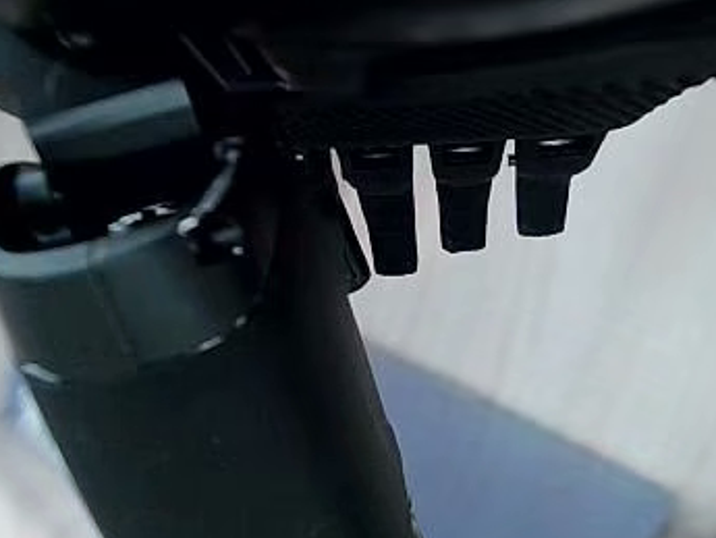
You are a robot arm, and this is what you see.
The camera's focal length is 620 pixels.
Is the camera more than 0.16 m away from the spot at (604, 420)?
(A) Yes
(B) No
(A)
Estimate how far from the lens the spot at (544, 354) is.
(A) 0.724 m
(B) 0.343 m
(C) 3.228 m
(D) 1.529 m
(B)
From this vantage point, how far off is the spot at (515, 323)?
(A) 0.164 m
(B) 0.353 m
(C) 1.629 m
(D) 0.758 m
(B)
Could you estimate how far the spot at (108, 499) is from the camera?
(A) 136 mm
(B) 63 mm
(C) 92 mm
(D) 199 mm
(B)
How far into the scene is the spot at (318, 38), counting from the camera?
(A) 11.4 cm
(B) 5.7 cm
(B)
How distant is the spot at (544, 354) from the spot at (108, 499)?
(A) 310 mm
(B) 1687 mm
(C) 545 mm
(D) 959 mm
(A)
